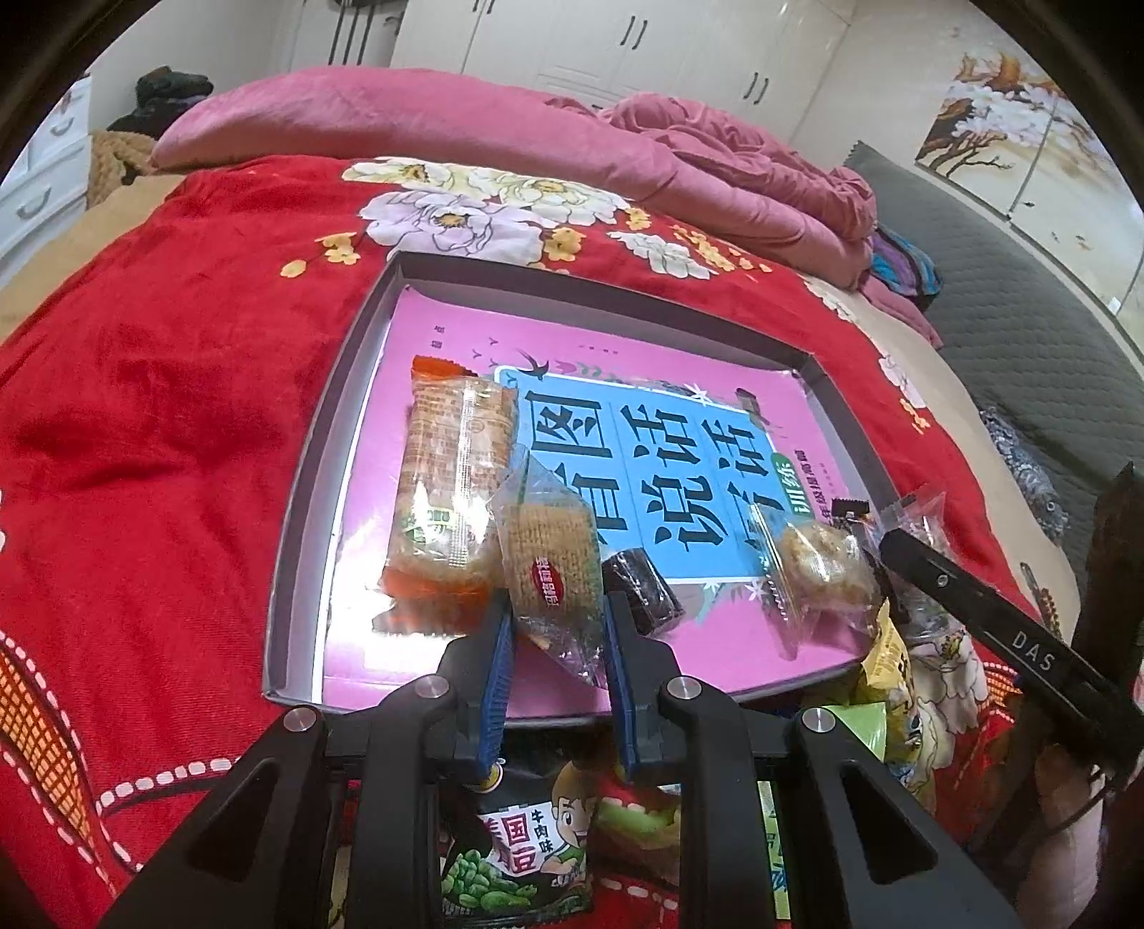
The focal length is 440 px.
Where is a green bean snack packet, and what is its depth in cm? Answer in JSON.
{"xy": [519, 851], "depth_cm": 8.0}
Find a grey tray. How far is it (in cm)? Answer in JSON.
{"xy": [301, 501], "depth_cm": 11.7}
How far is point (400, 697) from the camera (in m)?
0.072
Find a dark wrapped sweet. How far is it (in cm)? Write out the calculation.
Position in the image: (640, 587)
Edges: (613, 553), (666, 631)
Span in the image = sqrt((666 - 613)^2 + (631 - 553)^2) = 94 px
True span: about 3.2 cm
Distance = focal length * true span / span in the image = 440 * 3.2 / 94 = 15.0 cm
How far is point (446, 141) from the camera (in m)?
0.393
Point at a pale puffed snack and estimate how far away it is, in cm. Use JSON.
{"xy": [823, 562], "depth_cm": 16.6}
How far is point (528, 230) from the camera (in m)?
0.297
